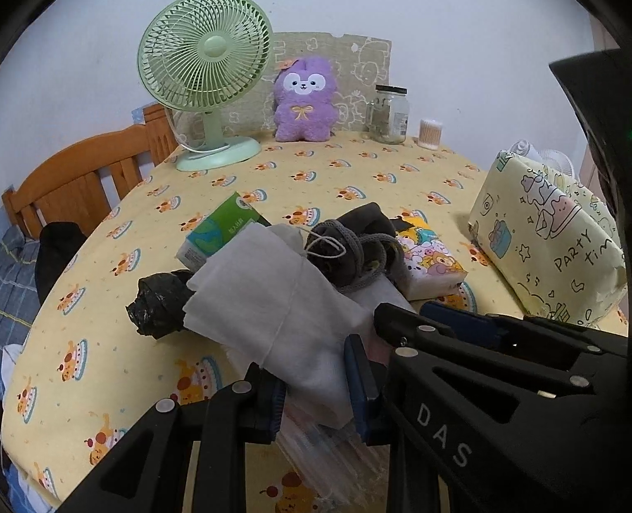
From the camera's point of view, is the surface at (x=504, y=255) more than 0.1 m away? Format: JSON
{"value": true}
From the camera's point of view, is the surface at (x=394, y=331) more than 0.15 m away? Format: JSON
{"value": false}
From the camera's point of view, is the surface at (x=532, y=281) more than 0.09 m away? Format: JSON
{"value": true}
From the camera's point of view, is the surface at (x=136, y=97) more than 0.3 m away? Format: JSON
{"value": true}
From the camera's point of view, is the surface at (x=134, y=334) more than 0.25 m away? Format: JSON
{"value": false}
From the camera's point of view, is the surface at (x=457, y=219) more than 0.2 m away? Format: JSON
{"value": true}
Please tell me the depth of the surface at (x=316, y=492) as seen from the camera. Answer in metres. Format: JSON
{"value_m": 0.077}
